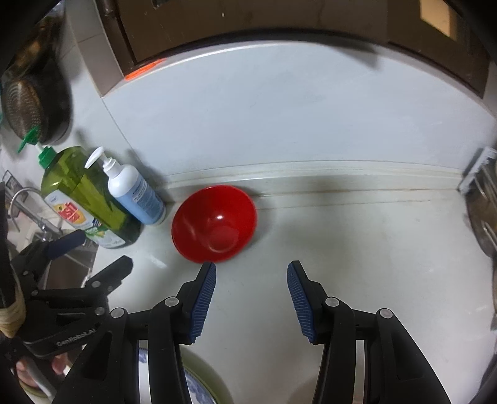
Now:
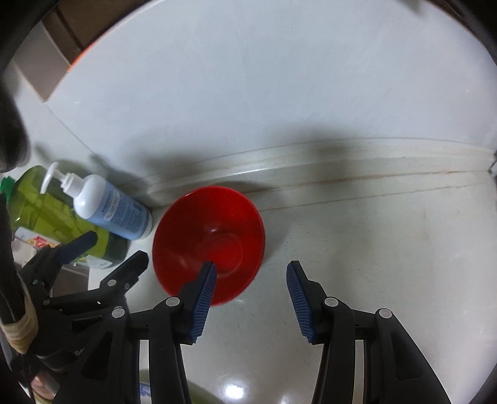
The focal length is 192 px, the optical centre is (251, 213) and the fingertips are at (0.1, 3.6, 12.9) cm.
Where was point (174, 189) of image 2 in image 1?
[189, 187]
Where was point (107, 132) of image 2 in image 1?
[149, 134]
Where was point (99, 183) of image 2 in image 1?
[134, 172]
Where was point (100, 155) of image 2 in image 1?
[136, 151]
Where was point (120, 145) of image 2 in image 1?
[156, 147]
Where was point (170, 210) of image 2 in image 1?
[189, 199]
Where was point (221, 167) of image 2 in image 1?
[227, 175]
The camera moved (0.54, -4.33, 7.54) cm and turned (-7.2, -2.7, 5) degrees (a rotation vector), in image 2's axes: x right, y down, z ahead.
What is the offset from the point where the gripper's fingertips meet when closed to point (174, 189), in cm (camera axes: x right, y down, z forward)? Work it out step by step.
In image 1: (189, 187)
Lens distortion: small
With the camera's turn undone = (189, 187) rotated by (7.2, 2.7, -5) degrees = (194, 168)
Disparity in y = 168 - 189 = -21 px
Pixels from centre = 168 - 213 = -45 px
Depth = (focal length * move down - pixels from centre * move ahead) / disparity = (192 * (-4.33) - (-45) * 7.54) / (-21) = (-831.36 - (-339.3)) / (-21) = -492.06 / (-21) = 23.4 cm
Right of the camera ≈ -10.1 cm
Down from the camera ≈ -3.2 cm
From the fingertips = (right, down, depth) - fingertips = (-10.1, -3.2, 23.4) - (0.1, 3.6, 12.9) = (-10.2, -6.8, 10.5) cm
Between the fingers? no
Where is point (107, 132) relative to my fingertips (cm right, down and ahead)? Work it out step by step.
In image 1: (149, 134)
Lens distortion: too large to triangulate
Depth ≈ 14.7 cm
Right of the camera ≈ -15.4 cm
Down from the camera ≈ -8.7 cm
From the fingertips = (right, down, depth) - fingertips = (-15.4, -8.7, 14.7) - (0.1, 3.6, 12.9) = (-15.5, -12.3, 1.8) cm
Between the fingers? no
